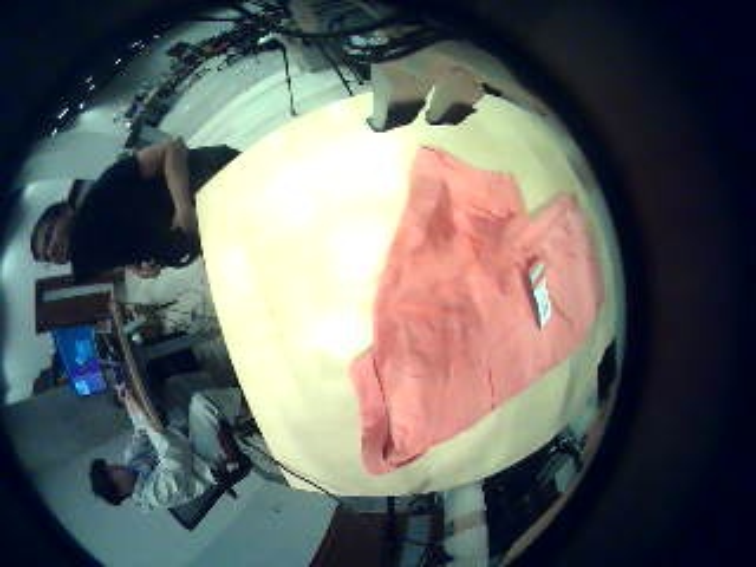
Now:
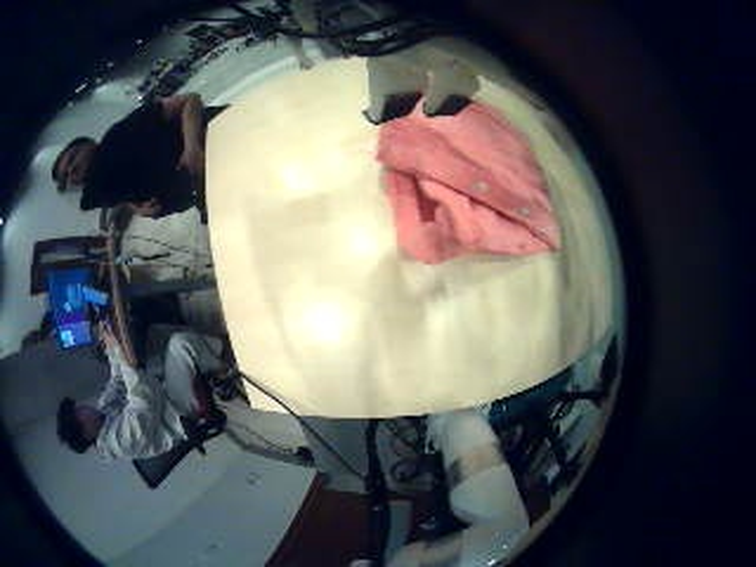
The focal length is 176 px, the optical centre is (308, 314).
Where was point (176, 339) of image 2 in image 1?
[197, 399]
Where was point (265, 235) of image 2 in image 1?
[295, 377]
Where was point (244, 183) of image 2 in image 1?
[259, 310]
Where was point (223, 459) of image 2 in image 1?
[250, 493]
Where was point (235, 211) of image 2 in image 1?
[255, 342]
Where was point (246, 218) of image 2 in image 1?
[270, 354]
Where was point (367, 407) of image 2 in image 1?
[389, 492]
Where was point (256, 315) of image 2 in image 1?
[292, 436]
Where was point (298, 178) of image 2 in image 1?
[326, 323]
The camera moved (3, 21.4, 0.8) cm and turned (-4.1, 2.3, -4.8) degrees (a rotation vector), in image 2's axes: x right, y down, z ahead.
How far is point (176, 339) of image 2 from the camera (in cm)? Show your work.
In image 1: (197, 399)
Lens distortion: too large to triangulate
Depth ≈ 77.3 cm
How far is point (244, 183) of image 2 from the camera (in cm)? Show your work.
In image 1: (259, 310)
Lens distortion: too large to triangulate
Depth ≈ 27.2 cm
